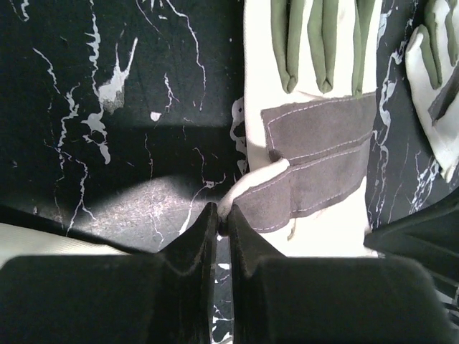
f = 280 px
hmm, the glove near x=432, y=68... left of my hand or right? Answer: right
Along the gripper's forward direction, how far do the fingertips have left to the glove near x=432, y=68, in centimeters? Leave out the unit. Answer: 18.3
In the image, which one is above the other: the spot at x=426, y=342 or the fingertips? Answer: the fingertips
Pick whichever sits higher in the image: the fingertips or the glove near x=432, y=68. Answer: the glove near x=432, y=68
